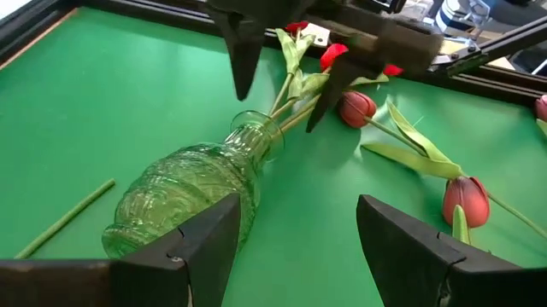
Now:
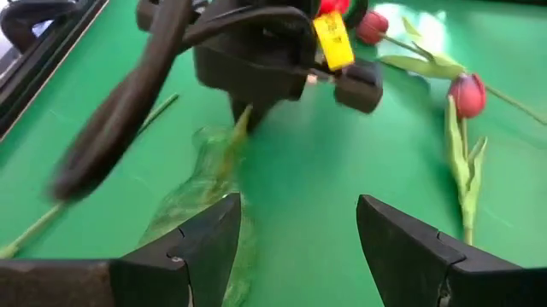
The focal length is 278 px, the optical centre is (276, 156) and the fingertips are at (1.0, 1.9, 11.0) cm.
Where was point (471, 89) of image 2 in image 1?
[474, 195]
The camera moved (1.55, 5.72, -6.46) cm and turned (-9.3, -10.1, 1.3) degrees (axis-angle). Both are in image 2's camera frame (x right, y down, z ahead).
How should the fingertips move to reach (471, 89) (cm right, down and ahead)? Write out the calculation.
In image 1: (474, 195)
Lens distortion: small
Without the rotation = (474, 195) rotated by (9.3, 10.1, -1.3) degrees = (557, 146)
Shift in x = 557 - 471 = 86 px
Pixels from centre = 557 - 276 = 281 px
Depth = (focal length * move right - pixels from centre * move ahead) / shift = (278 * 1.55 - 281 * (-6.46)) / 86 = (430.9 - (-1815.26)) / 86 = 2246.16 / 86 = 26.1 cm
Right of the camera: about 18.6 cm
Down from the camera: about -6.4 cm
From the fingertips = (right, down, depth) - fingertips = (18.6, -6.4, 26.1) - (1.0, 1.9, 11.0) = (17.6, -8.3, 15.1) cm
If I closed now, would that point be between the fingertips? no
